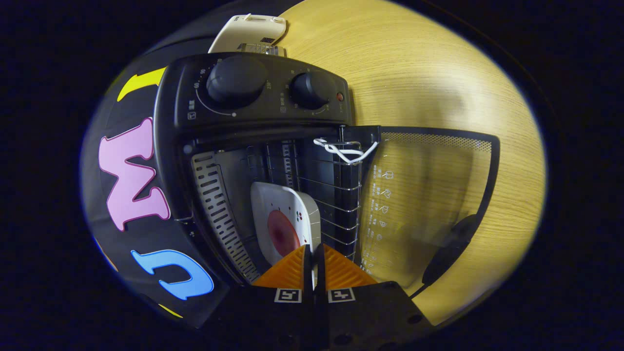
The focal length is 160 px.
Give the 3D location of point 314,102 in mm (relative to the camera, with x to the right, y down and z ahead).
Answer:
(-1, -68, 110)

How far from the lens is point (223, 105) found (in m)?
0.072

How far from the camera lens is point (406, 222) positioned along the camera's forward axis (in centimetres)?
15.6

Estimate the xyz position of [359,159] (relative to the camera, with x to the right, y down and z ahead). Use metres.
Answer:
(0.036, -0.018, 0.129)

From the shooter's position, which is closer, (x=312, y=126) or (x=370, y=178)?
(x=312, y=126)

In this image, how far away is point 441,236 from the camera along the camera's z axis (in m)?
0.127

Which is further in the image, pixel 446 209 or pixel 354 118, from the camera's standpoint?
pixel 354 118

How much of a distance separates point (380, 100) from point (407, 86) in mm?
41

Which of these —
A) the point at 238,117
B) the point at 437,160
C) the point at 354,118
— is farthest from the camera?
the point at 354,118

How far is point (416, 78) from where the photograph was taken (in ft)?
0.359

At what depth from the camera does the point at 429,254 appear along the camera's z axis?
13.7 cm

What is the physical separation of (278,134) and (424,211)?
0.173 metres

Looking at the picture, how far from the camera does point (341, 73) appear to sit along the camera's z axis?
0.162 meters

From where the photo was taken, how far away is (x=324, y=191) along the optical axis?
16.5 cm

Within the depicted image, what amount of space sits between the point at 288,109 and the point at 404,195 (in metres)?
0.152

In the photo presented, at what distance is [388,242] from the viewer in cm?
17.3

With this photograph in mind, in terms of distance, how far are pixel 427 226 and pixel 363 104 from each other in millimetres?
181
